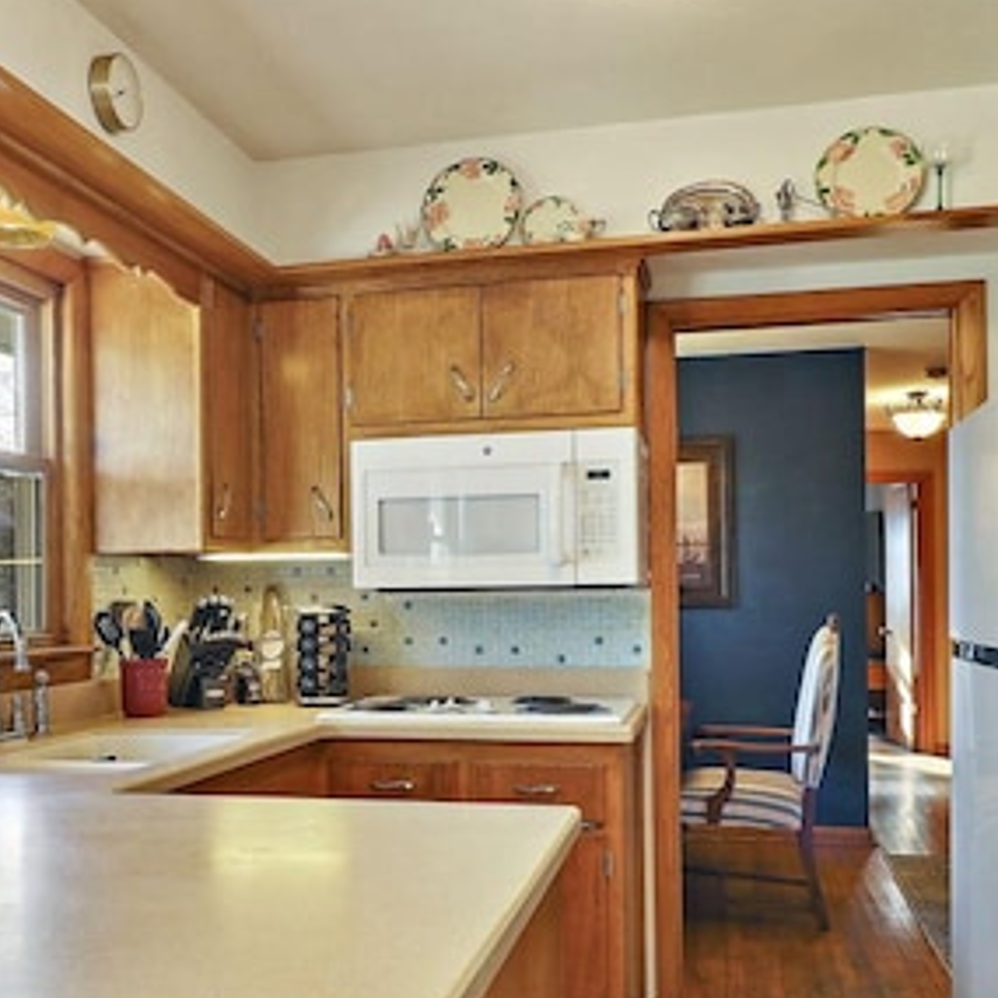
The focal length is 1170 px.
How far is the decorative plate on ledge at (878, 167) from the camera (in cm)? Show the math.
Opposite edges: (812, 174), (929, 174)
Actual span ≈ 29.5 cm
Span in the image = 929 - 812 = 117 px
Distance from the camera = focal length · actual span / span in the image = 1170 · 29.5 / 117 = 295.0 cm
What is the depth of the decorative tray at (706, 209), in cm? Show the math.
Opposite edges: (652, 213), (760, 202)
Actual span ≈ 28.8 cm
Span in the image = √((760 - 652)² + (213 - 202)²) = 109 px
Distance from the camera = focal length · actual span / span in the image = 1170 · 28.8 / 109 = 309.1 cm
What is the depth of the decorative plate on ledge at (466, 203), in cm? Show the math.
Opposite edges: (421, 203), (524, 203)
Actual span ≈ 28.3 cm
Span in the image = 524 - 421 = 103 px
Distance from the camera = focal length · actual span / span in the image = 1170 · 28.3 / 103 = 321.5 cm
